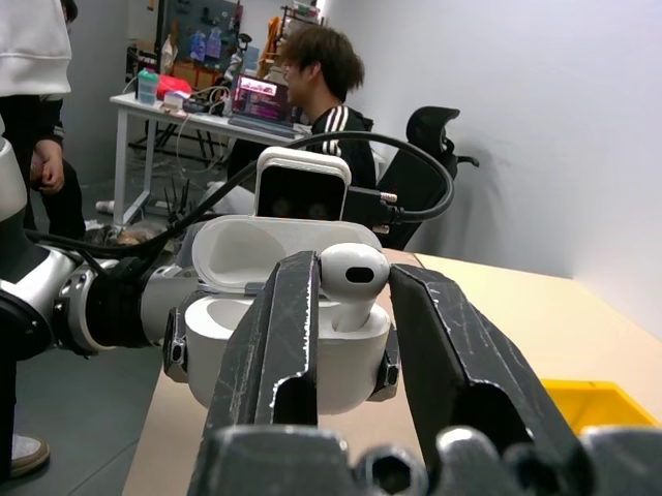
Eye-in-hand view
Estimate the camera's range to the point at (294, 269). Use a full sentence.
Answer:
Relative to the camera, the point at (294, 269) sits at a depth of 8.5 cm.
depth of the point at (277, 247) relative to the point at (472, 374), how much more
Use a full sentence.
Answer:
Behind the point at (472, 374), at a greater camera distance, sits the point at (277, 247), by 10.7 cm.
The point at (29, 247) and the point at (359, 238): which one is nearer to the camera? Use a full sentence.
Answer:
Of the point at (29, 247) and the point at (359, 238), the camera is closer to the point at (359, 238).
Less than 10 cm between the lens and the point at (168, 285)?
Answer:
nope
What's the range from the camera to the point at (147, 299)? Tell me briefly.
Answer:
The point at (147, 299) sits 26.8 cm from the camera.
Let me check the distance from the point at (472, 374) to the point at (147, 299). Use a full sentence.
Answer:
The point at (472, 374) and the point at (147, 299) sit about 25.1 cm from each other.
